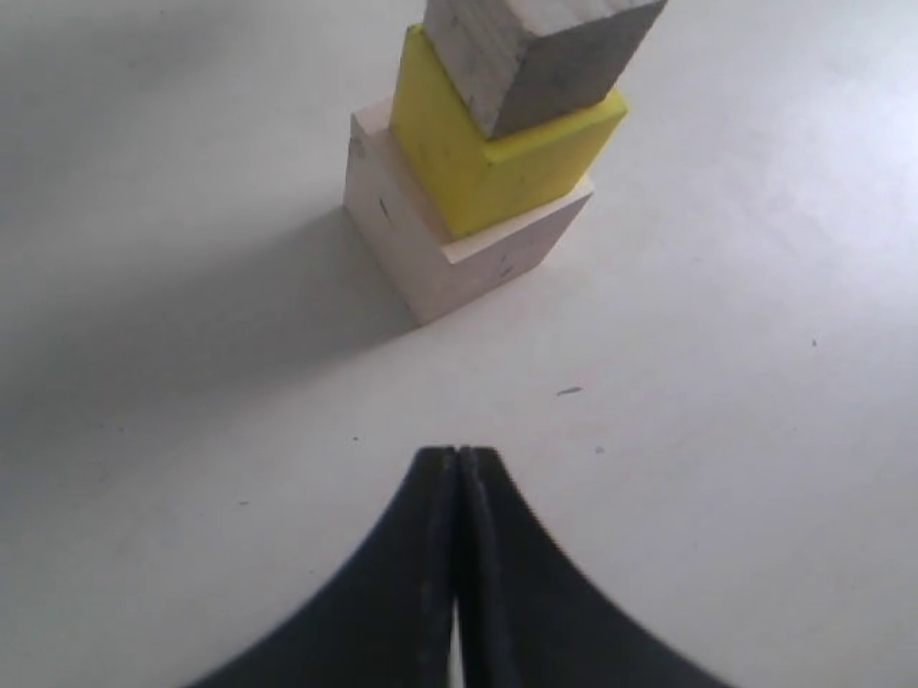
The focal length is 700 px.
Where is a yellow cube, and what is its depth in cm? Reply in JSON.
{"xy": [479, 179], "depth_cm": 24.6}
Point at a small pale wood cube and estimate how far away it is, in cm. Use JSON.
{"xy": [438, 271], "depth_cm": 30.3}
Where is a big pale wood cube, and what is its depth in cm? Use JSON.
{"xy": [524, 60], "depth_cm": 20.2}
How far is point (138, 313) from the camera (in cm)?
33.5
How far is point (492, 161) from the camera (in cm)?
23.6
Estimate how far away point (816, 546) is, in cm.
35.2
